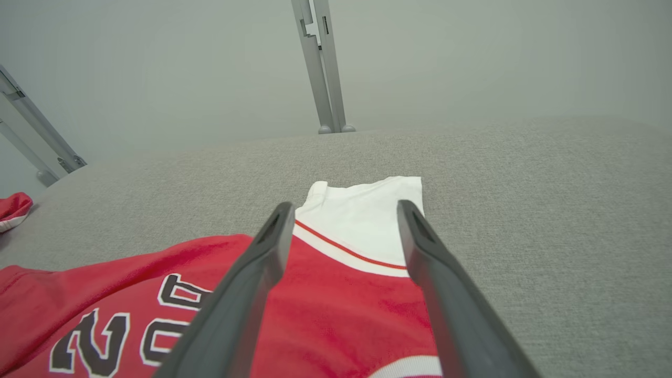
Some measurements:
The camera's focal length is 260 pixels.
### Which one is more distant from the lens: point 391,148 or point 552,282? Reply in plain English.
Out of point 391,148 and point 552,282, the one further from the camera is point 391,148.

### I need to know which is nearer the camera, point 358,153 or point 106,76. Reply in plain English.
Between point 358,153 and point 106,76, the one more in the foreground is point 358,153.

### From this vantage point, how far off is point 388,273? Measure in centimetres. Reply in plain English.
The camera is separated from point 388,273 by 20.0 cm.

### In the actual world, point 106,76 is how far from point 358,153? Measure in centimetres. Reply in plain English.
The vector from point 106,76 to point 358,153 has a length of 84.5 cm.

